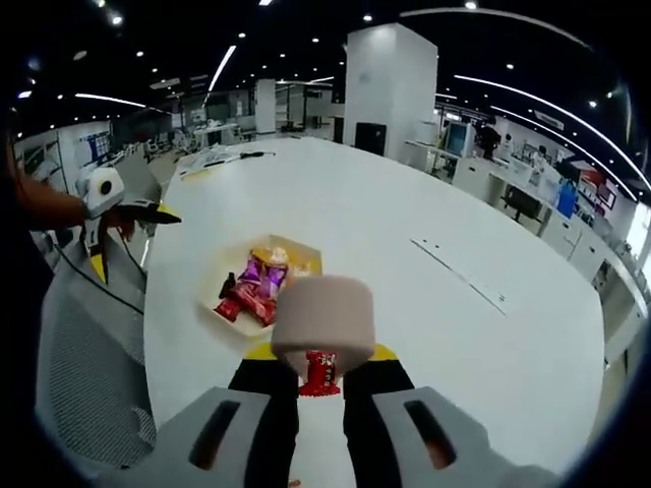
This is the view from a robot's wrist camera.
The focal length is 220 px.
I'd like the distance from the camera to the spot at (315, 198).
roughly 642 mm
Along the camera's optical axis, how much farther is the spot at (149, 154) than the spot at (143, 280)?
roughly 4161 mm
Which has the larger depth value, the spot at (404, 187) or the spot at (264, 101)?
the spot at (264, 101)
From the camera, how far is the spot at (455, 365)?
roughly 228 mm
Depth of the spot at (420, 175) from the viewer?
roughly 958 mm
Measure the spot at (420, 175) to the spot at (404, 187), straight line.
roughly 281 mm
